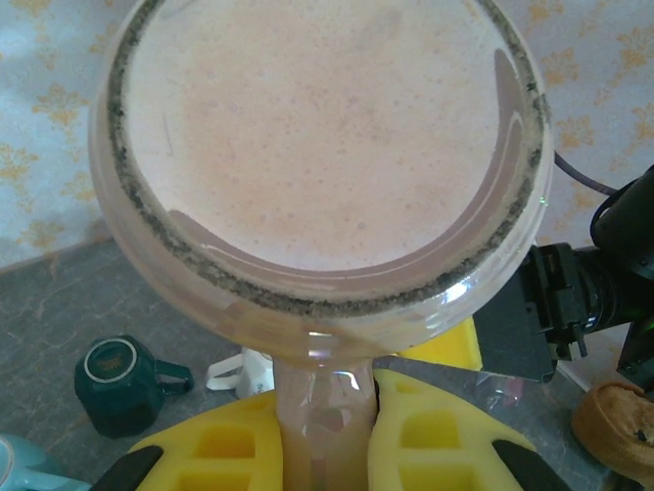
Q1. From this vantage point, how far off is the dark green mug at (118, 384), in cm?
A1. 38.5

Q2. So how far away from us is the large pink mug at (327, 153) in this picture, in cm?
A2. 6.2

Q3. the depth at the surface at (461, 212), in cm?
A3. 6.0

Q4. The surface at (412, 401) is how far from the camera, in cm?
A4. 7.7

Q5. Would you say the surface at (348, 121) is behind the surface at (26, 460), depth-wise, from the camera's view?
A5. no

